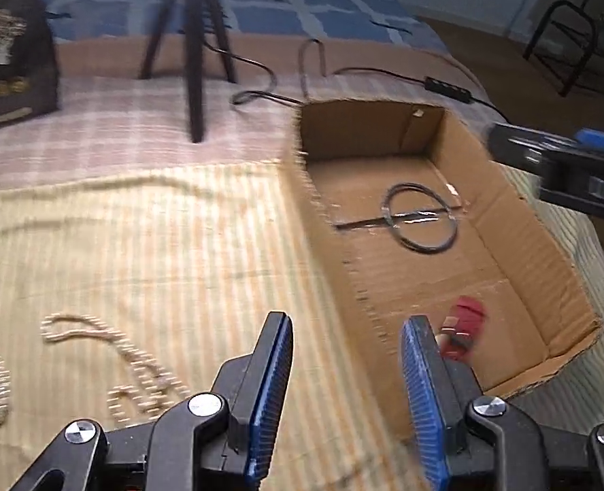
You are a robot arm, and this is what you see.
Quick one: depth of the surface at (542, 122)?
~1270mm
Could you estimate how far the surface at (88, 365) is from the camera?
~230mm
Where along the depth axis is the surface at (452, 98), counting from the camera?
~519mm
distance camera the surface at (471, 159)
~357mm
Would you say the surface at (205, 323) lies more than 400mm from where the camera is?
No
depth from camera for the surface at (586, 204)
~112mm
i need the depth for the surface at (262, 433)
~77mm
